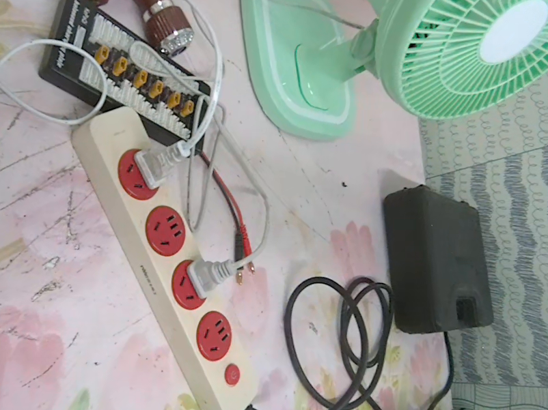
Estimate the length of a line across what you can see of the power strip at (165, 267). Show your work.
Real size ~ 5.2 cm
Opposite edges: (138, 280), (199, 251)
Size in the image = sqrt((199 - 138)**2 + (280 - 251)**2) = 68 px
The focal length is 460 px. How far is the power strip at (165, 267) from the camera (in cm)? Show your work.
Distance = focal length * real size / size in the image = 460 * 5.2 / 68 = 35.2 cm
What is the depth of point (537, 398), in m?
0.724
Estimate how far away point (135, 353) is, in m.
0.356
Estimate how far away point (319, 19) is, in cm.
59.2
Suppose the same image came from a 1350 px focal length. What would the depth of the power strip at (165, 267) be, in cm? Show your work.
Distance = focal length * real size / size in the image = 1350 * 5.2 / 68 = 103.2 cm
